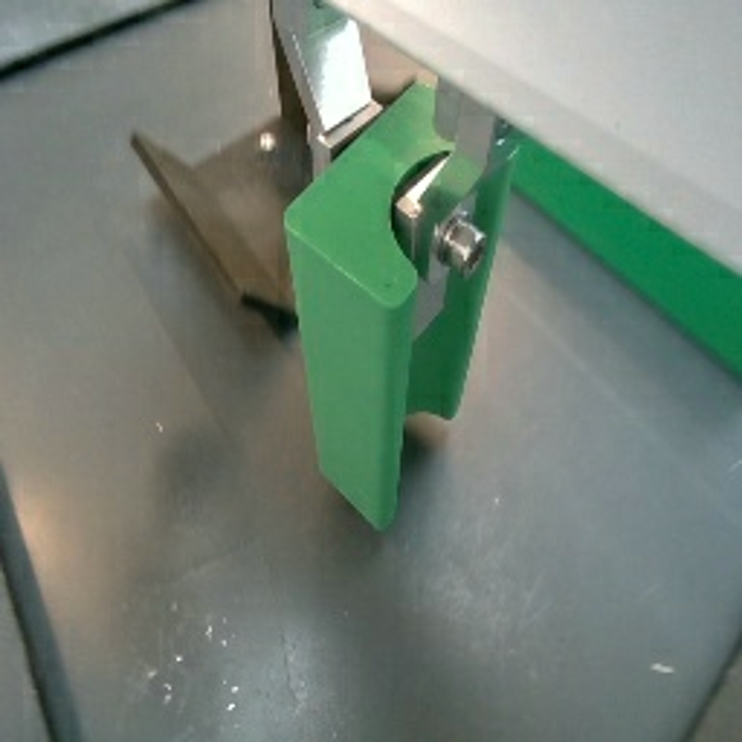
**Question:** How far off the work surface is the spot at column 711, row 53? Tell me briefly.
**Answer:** It's 16.1 cm up.

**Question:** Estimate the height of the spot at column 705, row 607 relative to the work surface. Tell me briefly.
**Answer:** It's 0.0 cm up.

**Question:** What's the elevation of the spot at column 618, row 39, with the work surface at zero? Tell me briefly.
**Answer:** It's 15.9 cm up.

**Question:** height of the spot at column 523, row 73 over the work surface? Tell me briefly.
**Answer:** It's 15.1 cm up.

